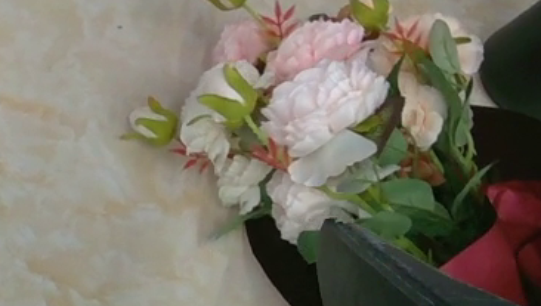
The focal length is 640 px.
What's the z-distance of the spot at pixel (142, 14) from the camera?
About 0.495 m
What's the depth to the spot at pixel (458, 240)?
About 0.405 m
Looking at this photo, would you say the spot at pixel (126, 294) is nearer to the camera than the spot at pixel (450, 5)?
Yes
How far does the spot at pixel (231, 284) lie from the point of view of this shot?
About 0.429 m
